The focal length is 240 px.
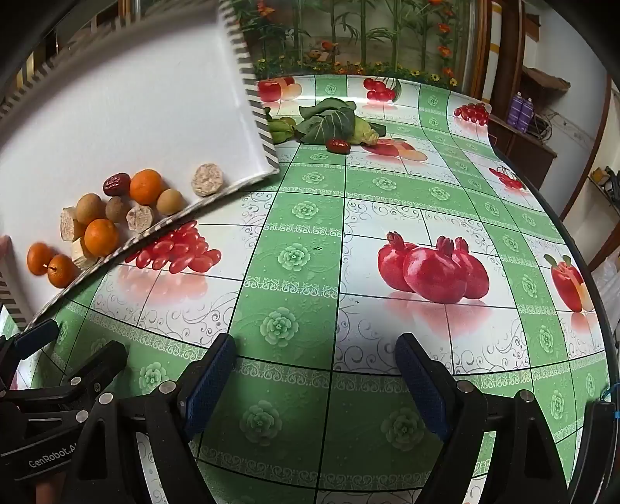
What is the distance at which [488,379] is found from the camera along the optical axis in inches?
3.99

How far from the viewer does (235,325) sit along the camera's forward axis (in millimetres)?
127

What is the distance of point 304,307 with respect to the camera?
13.4 centimetres

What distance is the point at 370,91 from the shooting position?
334 millimetres

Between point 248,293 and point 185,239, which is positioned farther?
point 185,239

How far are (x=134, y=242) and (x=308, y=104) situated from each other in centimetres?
38.5

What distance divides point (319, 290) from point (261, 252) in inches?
1.90

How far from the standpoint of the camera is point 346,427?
0.095 metres

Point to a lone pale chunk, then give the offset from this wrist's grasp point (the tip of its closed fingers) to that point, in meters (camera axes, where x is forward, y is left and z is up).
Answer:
[208,179], offset (0.042, 0.086, 0.115)

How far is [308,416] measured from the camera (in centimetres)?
9.8

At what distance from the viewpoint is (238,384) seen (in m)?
0.107

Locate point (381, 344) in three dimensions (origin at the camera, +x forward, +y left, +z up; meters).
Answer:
(0.120, -0.036, -0.036)

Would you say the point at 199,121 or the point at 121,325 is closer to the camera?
the point at 121,325

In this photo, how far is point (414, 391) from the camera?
8.6 cm

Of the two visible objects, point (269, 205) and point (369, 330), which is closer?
point (369, 330)

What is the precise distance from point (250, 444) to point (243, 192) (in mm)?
194

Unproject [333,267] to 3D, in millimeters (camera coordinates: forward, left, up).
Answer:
(151, -13, 5)

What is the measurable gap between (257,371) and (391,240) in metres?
0.125
